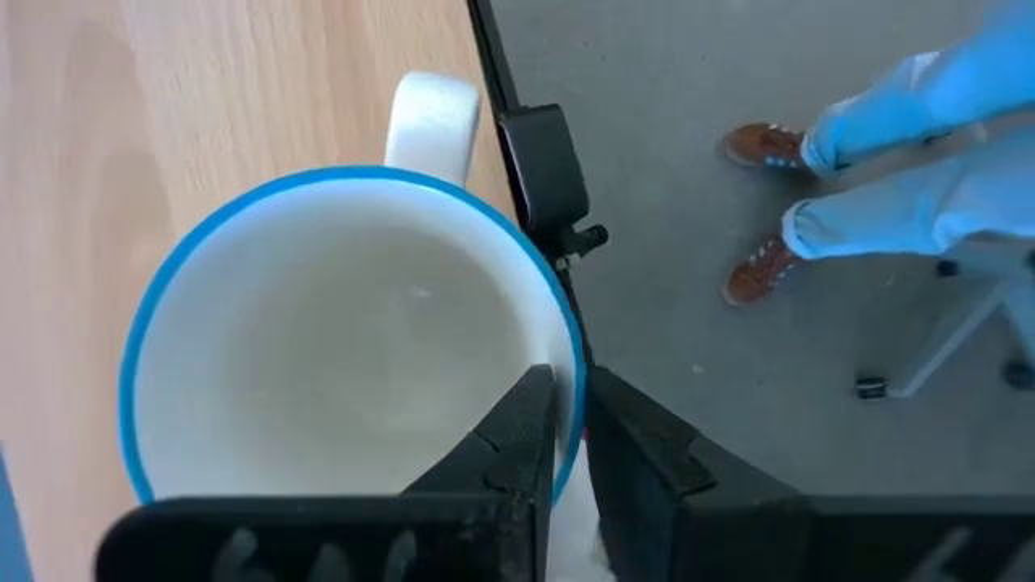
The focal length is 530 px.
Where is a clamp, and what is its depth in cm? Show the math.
Pixel: (542, 154)
Edge pixels: (501, 143), (564, 119)
Span in pixels = √((564 − 501)² + (143 − 119)²) = 67 px
Actual span ≈ 2.6 cm
Depth = focal length × actual span / span in pixels = 530 × 2.6 / 67 = 20.6 cm
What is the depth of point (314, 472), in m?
0.12
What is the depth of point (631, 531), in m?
0.07
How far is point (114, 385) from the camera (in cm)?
18.2
